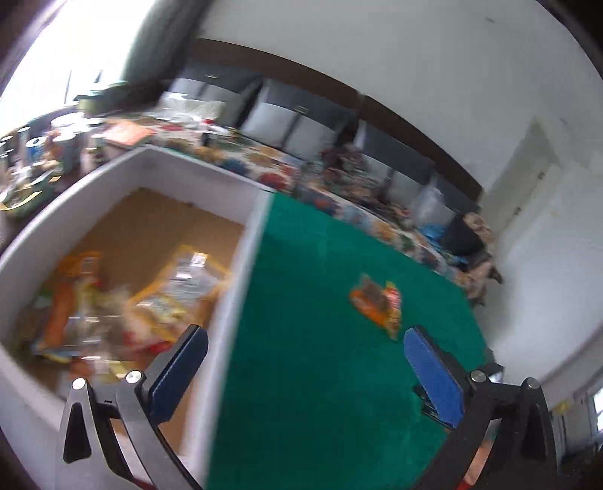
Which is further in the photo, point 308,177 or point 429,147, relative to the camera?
point 429,147

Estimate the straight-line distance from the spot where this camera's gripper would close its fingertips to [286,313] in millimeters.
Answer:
268

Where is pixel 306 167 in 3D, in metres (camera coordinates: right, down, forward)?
(0.013, -0.498, 1.218)

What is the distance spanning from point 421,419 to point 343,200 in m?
0.98

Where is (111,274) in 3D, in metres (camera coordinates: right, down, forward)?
(-0.305, 0.027, 0.273)

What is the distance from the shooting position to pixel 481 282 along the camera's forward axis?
1213 millimetres

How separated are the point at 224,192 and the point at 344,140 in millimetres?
1154

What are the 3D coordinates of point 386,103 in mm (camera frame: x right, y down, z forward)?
(560, -1049, 1252)

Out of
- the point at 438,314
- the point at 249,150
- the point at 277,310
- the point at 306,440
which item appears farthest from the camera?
the point at 249,150

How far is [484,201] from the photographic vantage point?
1.57 metres

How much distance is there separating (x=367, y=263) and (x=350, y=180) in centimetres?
65.3

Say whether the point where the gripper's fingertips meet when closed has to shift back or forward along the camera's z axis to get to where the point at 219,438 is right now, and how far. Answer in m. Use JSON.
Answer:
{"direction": "forward", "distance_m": 0.069}

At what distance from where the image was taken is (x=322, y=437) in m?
0.25

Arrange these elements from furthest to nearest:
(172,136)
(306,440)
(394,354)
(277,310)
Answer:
(172,136) > (394,354) > (277,310) > (306,440)

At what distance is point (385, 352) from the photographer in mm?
420

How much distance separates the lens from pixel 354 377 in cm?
34.9

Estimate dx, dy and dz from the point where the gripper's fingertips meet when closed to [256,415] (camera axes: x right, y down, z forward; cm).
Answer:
(-6.1, 16.7, 11.2)

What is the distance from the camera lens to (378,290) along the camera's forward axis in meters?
0.53

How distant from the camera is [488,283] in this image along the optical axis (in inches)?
55.21

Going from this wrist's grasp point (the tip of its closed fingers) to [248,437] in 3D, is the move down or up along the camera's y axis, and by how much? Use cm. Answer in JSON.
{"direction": "down", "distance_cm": 18.6}

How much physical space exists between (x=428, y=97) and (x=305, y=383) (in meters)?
1.81

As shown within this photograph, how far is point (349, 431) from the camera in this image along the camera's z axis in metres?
0.27

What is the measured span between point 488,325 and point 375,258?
5.259 feet

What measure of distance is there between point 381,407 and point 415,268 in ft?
1.85

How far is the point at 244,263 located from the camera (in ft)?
0.97

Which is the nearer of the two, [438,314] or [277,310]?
[277,310]

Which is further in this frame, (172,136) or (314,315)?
(172,136)
